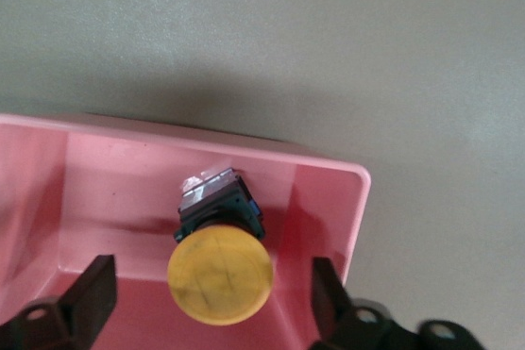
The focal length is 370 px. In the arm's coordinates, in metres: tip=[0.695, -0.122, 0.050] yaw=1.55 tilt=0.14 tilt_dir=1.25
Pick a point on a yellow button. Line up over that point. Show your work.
Yellow button: at (220, 276)
Spot straight below the gripper: (217, 269)
Gap right in the image ≈ 0.000 m
Gap up in the image ≈ 0.014 m
Image right, in the arm's axes = (cos(yaw), sin(yaw)) = (cos(1.55), sin(1.55)) = (0.021, 1.000)
Image up, in the arm's axes = (-sin(yaw), cos(yaw)) = (-1.000, 0.021)
Move = gap right × image right + gap up × image up = 0.000 × (0.021, 1.000) + 0.014 × (-1.000, 0.021) = (-0.014, 0.000) m
New position = tip + move = (0.695, -0.122) + (-0.014, 0.000) = (0.681, -0.122) m
Length of the move = √((-0.014)² + 0.000²) = 0.014 m
Lined up to begin with (within 0.02 m)? 0.014 < 0.02, so yes
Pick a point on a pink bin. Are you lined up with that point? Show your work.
Pink bin: at (22, 191)
Spot straight below the gripper: (217, 269)
Gap right in the image ≈ -0.079 m
Gap up in the image ≈ 0.040 m
Image right, in the arm's axes = (cos(yaw), sin(yaw)) = (cos(1.55), sin(1.55)) = (0.021, 1.000)
Image up, in the arm's axes = (-sin(yaw), cos(yaw)) = (-1.000, 0.021)
Move = gap right × image right + gap up × image up = -0.079 × (0.021, 1.000) + 0.040 × (-1.000, 0.021) = (-0.042, -0.078) m
New position = tip + move = (0.695, -0.122) + (-0.042, -0.078) = (0.653, -0.200) m
Length of the move = √((-0.042)² + (-0.078)²) = 0.089 m
Lined up (within 0.02 m)? 0.089 ≥ 0.02, so no
